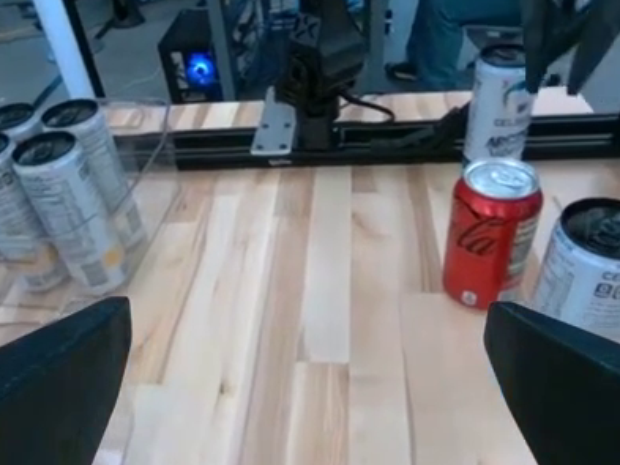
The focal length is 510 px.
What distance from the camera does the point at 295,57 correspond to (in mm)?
574

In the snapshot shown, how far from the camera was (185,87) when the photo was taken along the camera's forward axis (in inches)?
84.75

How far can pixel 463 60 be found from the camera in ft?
7.246

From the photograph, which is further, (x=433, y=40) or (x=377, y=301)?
(x=433, y=40)

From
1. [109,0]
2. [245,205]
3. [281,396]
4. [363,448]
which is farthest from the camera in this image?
[109,0]

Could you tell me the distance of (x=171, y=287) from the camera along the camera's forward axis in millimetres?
503

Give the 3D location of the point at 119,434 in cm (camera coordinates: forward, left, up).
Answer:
(38.3, 14.9, -15.7)

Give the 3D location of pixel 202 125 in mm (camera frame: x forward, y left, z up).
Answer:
(750, 161, 159)

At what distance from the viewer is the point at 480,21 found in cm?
212.6

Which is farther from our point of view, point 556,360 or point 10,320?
point 10,320

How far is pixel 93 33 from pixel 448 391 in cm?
388.1

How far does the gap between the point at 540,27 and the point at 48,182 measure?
1.209 ft

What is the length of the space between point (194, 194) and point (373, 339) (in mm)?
299

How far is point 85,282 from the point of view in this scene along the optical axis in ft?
1.564

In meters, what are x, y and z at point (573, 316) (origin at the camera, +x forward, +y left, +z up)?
(0.320, -0.157, -0.050)

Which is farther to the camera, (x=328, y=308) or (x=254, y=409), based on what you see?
(x=328, y=308)

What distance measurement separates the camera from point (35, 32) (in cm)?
382.5

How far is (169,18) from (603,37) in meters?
3.949

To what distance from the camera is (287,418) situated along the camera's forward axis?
1.277 ft

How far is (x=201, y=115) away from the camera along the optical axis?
773mm

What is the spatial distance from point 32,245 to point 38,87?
312.8cm

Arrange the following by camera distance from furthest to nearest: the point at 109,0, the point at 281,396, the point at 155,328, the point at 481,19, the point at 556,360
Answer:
the point at 109,0 → the point at 481,19 → the point at 155,328 → the point at 281,396 → the point at 556,360

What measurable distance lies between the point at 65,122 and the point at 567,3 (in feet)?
1.295
